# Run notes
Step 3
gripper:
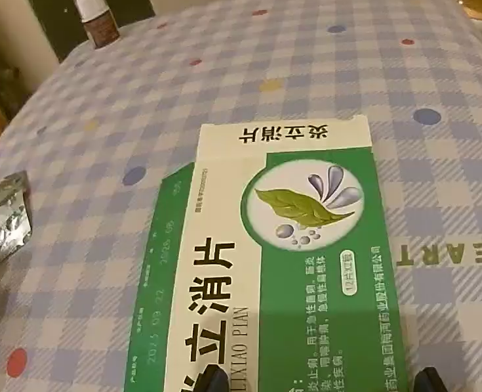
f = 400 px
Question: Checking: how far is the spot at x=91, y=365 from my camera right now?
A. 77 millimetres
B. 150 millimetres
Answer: B

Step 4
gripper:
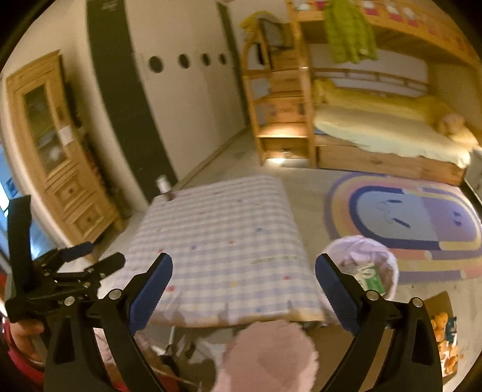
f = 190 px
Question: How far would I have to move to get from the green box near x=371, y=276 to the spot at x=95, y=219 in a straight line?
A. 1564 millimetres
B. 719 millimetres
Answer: A

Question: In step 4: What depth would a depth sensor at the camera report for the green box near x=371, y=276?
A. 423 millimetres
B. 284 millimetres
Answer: A

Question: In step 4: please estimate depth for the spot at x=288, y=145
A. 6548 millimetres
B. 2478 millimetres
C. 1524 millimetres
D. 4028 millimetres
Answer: C

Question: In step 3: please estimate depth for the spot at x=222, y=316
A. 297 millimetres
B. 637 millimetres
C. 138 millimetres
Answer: C

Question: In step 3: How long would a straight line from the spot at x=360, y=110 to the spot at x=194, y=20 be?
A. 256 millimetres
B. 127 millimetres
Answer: A

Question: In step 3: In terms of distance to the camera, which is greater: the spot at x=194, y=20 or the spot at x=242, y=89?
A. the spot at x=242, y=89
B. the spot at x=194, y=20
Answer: B

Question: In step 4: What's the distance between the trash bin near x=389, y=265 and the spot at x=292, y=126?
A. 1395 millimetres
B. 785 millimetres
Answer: A

